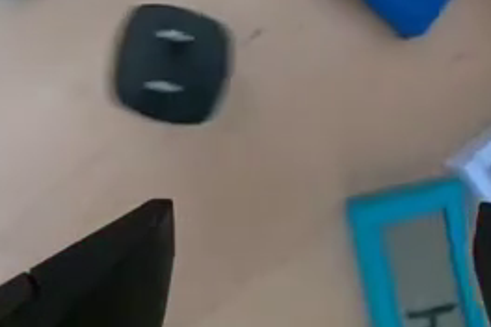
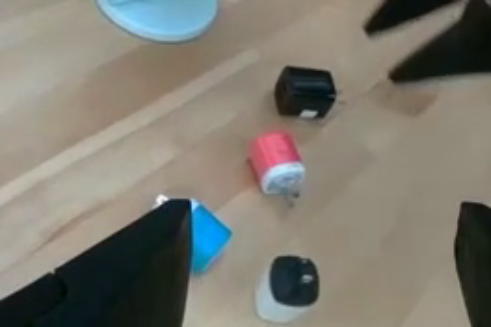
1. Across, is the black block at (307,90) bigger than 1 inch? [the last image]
yes
